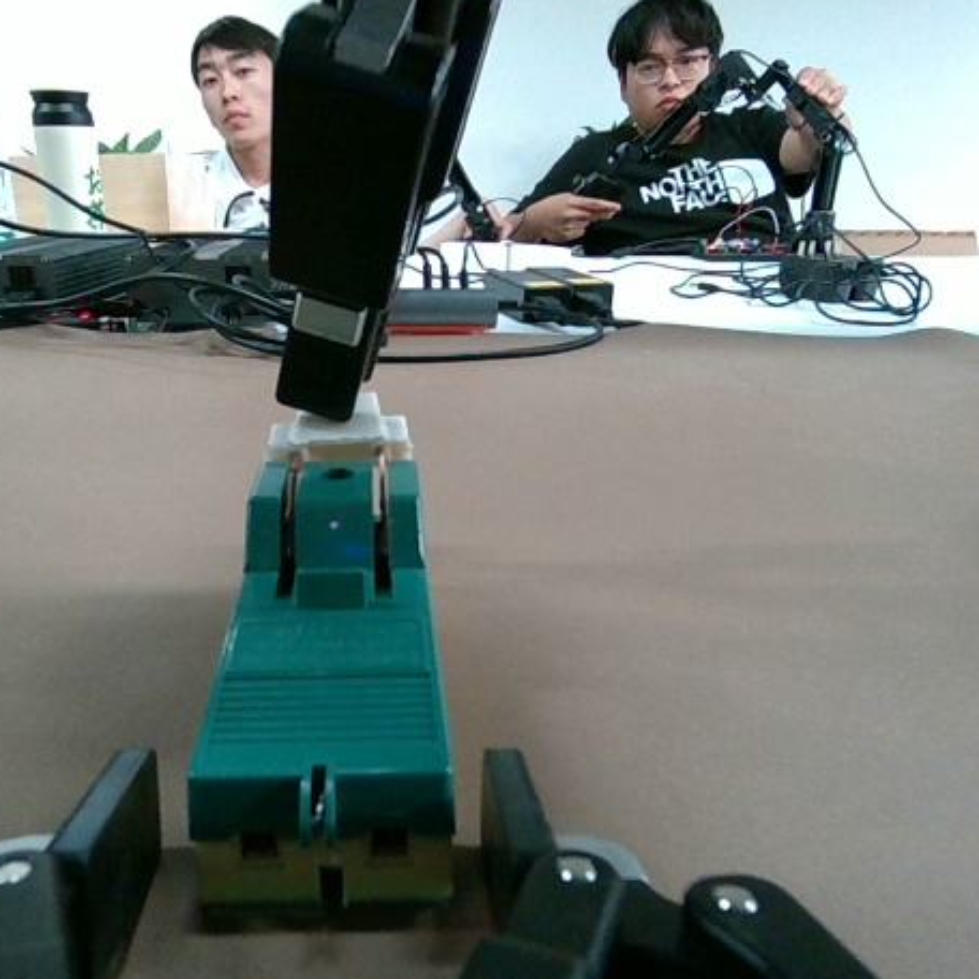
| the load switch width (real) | 0.042 m. |
